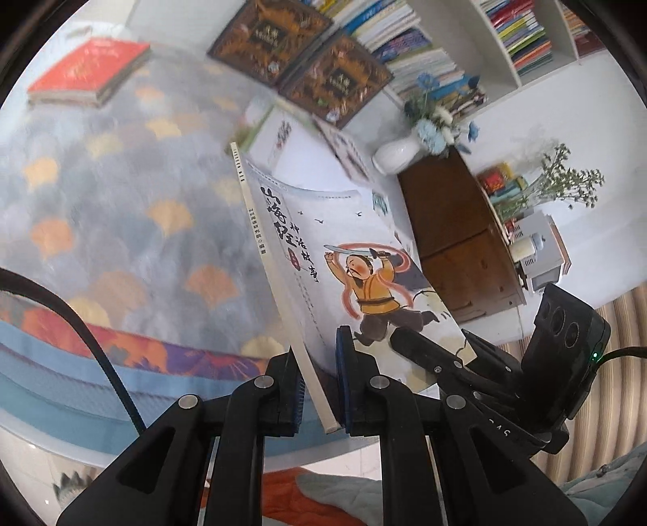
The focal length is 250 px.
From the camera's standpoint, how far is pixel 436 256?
0.624 m

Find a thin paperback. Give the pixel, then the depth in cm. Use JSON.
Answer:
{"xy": [344, 251], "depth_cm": 21.2}

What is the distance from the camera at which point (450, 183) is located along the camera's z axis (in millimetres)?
608

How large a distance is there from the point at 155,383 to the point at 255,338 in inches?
4.62

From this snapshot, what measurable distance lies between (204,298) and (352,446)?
0.284m

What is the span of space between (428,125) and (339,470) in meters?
1.356

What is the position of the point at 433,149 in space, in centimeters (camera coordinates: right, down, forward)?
(30.2, -32.0, 56.2)

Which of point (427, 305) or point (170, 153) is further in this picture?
point (170, 153)

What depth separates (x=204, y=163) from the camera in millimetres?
281

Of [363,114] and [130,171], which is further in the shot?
[363,114]

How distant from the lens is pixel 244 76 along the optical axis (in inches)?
16.79

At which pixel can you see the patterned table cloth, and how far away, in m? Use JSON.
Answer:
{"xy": [121, 202], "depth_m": 0.193}

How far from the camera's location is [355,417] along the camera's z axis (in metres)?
0.068

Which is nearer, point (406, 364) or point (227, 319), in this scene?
point (406, 364)

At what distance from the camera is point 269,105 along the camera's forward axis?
0.432m

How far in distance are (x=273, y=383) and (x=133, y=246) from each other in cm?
21.3

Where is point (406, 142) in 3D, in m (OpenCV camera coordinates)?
(0.238, -0.353, 0.598)

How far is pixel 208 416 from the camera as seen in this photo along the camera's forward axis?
0.066 metres

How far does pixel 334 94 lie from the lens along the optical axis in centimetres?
50.1
